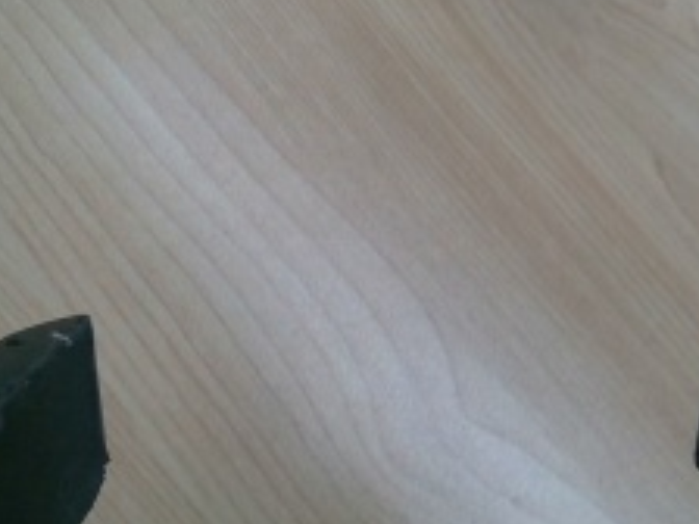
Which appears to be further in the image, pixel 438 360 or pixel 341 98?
pixel 341 98

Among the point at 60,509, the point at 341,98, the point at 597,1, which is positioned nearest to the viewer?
the point at 60,509

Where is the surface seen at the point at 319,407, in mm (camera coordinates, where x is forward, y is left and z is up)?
(187, 8, -40)

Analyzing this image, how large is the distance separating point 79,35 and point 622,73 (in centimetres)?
18.3

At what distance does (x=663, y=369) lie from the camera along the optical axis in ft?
0.669

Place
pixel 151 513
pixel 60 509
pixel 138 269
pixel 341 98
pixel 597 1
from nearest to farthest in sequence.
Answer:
pixel 60 509 < pixel 151 513 < pixel 138 269 < pixel 341 98 < pixel 597 1

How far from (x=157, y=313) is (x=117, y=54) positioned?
88mm

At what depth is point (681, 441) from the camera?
19.7 cm

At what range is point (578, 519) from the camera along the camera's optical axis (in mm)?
185

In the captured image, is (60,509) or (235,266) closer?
(60,509)

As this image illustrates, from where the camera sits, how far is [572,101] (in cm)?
23.5

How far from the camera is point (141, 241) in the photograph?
7.78 inches

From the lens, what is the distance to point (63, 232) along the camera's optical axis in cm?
19.5

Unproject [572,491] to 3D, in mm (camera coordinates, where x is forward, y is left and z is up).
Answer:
(187, -63, -64)

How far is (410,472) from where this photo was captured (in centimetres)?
18.3

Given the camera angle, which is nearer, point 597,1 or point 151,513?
point 151,513

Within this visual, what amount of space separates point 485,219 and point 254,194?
0.072 m

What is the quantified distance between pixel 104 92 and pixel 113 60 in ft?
0.039

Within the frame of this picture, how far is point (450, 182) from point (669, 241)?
73 mm

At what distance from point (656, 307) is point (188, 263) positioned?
0.144 metres

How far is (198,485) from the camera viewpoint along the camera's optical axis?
17.6 cm

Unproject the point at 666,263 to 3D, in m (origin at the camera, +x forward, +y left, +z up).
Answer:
(0.217, -0.101, -0.001)

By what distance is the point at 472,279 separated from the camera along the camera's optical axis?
206mm
